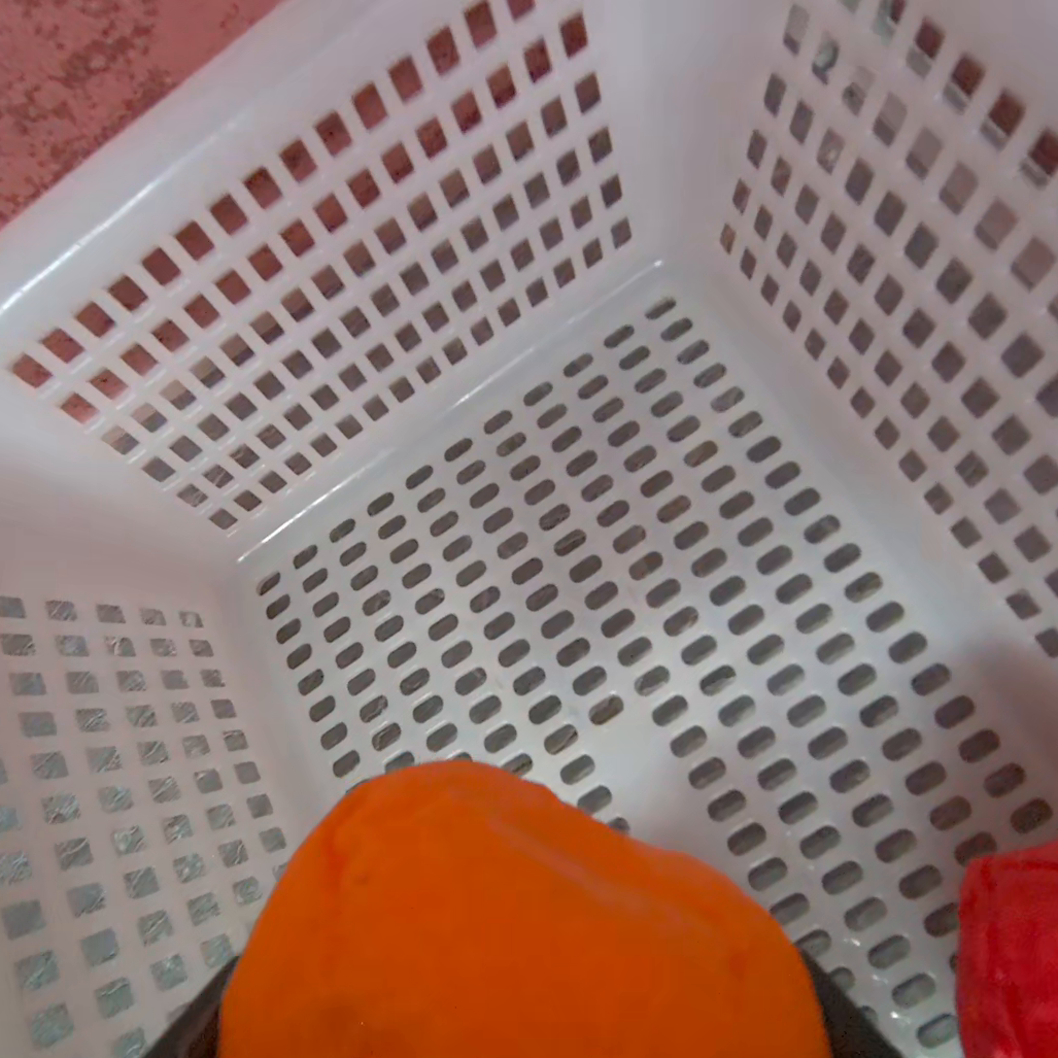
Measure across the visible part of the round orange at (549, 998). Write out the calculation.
Real size ≈ 6.2 cm
Edge pixels: (226, 998), (814, 998)
Size in pixels = 814 - 226 = 588 px
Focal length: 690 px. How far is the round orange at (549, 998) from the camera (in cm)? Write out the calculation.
Depth = focal length × real size / size in pixels = 690 × 6.2 / 588 = 7.3 cm
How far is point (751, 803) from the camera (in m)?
0.192
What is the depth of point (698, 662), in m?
0.203
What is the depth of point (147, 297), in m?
0.172
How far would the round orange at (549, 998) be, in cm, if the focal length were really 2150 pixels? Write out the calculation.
Depth = focal length × real size / size in pixels = 2150 × 6.2 / 588 = 22.7 cm
